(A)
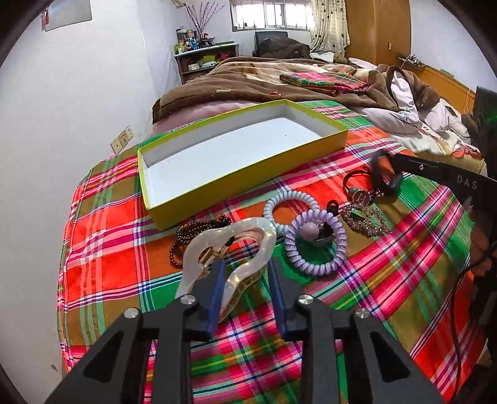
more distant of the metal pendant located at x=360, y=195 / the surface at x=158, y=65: surface at x=158, y=65
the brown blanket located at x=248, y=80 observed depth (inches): 22.7
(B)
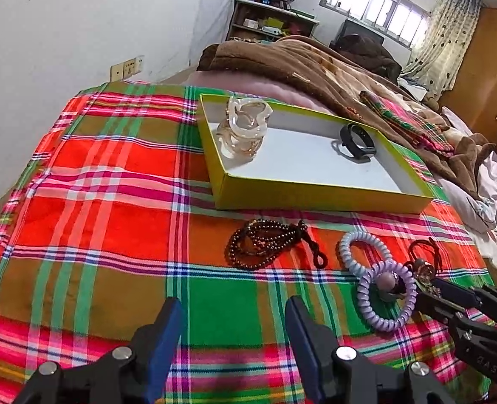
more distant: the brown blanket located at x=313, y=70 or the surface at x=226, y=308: brown blanket located at x=313, y=70
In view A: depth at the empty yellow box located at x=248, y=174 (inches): 7.5
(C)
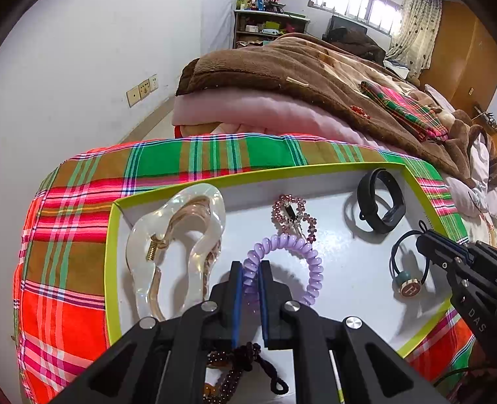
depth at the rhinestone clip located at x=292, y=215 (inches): 5.9
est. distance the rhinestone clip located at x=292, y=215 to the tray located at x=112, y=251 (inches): 5.1
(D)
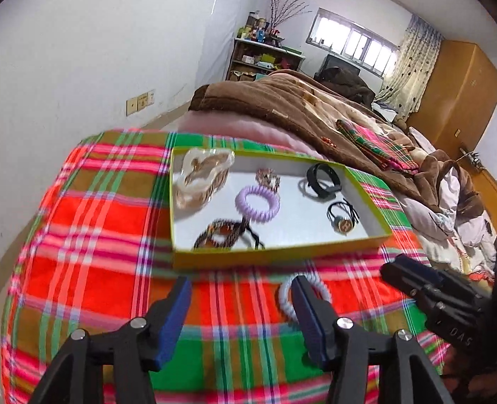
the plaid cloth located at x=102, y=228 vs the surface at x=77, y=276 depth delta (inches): 1.7
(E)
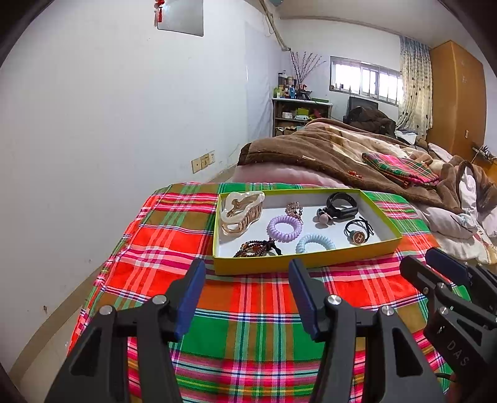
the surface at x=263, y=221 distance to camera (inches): 12.3
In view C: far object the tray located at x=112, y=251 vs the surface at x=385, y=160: surface at x=385, y=160
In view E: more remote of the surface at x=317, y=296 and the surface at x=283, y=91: surface at x=283, y=91
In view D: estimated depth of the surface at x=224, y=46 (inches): 67.4
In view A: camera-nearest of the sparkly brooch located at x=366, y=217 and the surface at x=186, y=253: surface at x=186, y=253
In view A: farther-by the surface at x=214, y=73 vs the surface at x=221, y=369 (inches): 20.9
